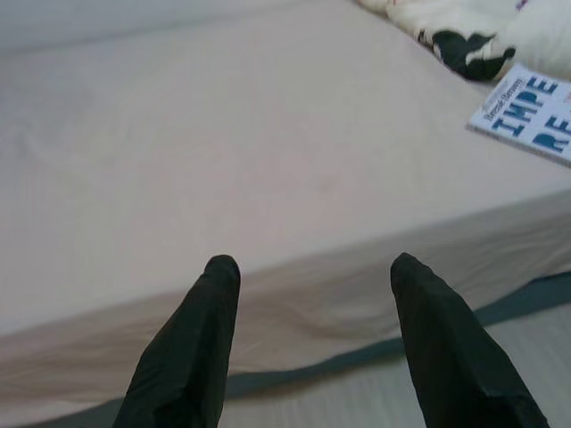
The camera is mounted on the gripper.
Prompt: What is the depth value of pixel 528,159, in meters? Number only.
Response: 0.520

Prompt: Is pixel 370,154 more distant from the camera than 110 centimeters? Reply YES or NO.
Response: NO

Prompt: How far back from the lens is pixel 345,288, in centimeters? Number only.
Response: 49.5

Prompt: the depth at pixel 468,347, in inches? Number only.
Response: 2.6

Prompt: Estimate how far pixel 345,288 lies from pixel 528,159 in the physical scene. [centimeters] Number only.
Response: 32.2

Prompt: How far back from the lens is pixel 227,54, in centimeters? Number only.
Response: 82.4

